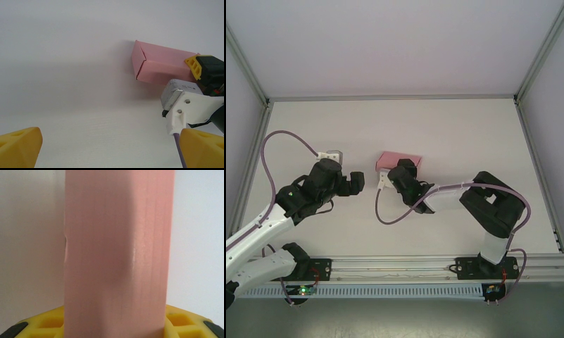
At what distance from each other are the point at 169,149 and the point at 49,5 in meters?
0.407

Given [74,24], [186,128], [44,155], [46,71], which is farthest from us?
[74,24]

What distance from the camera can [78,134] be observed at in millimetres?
242

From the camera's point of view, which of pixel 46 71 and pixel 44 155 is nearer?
pixel 44 155

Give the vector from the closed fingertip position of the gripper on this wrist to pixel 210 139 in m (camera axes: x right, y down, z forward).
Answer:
(0.051, -0.005, -0.020)

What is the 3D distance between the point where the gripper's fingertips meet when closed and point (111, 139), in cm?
17.4

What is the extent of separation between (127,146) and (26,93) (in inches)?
8.19

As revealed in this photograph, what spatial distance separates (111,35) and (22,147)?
30.1cm

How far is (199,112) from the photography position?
0.617 ft

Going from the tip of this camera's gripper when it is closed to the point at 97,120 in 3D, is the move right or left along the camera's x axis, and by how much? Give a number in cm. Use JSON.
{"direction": "left", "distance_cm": 2.6}

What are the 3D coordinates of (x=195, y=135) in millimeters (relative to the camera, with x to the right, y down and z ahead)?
(48, 30, 78)

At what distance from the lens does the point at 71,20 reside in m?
0.314

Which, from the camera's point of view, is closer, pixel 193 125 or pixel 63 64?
pixel 193 125

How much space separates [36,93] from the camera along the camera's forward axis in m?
0.246

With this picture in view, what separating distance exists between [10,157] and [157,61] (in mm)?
223

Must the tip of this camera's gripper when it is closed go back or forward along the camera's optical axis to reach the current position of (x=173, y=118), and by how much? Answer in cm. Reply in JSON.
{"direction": "forward", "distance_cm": 9.1}

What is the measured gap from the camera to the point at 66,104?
0.829 feet

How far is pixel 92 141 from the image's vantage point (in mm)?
244

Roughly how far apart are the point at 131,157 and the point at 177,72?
0.577ft

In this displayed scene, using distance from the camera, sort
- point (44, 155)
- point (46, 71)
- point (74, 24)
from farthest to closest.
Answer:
point (74, 24), point (46, 71), point (44, 155)

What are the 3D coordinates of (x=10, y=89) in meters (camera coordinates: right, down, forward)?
(-0.175, 0.010, 0.238)

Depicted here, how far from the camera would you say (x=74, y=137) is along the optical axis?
23.9 centimetres

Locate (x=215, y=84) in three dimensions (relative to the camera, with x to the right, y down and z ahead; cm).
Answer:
(14.6, 0.1, 19.0)

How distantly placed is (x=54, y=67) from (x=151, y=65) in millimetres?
185

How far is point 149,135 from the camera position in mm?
274

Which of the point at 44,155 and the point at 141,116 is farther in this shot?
the point at 141,116

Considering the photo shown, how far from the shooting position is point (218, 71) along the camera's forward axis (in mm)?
195
